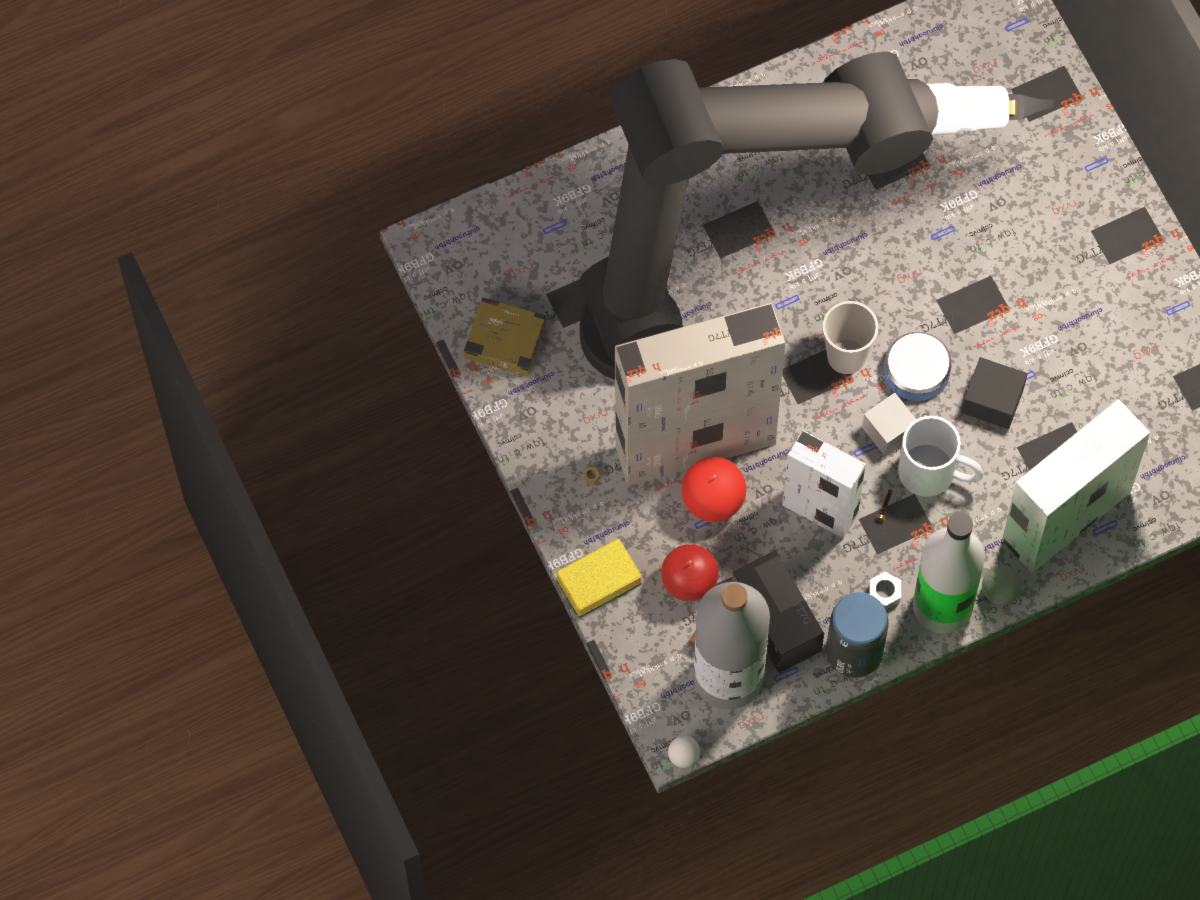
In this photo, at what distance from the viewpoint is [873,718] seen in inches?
237.84

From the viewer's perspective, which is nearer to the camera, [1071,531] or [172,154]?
[1071,531]

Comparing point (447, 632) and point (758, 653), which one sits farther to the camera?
point (447, 632)

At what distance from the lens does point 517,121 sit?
6.371 metres

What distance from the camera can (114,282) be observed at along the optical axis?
628.2 cm

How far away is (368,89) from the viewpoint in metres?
6.390

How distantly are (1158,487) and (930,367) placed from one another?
0.327m

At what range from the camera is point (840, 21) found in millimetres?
6427

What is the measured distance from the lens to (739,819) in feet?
19.652

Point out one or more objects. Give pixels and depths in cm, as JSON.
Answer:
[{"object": "can", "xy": [917, 366], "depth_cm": 548.6}]

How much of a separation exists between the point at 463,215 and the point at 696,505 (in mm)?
521

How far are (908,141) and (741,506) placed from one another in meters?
0.593

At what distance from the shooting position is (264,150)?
20.853ft

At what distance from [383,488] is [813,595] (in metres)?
0.958

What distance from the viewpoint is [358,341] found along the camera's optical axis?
6247mm

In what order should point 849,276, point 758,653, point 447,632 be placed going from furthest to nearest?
point 447,632 > point 849,276 > point 758,653

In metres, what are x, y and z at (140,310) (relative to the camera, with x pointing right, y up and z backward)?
(-0.570, 0.173, -5.339)

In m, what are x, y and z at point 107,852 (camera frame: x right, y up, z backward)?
(-0.684, -0.559, -5.977)
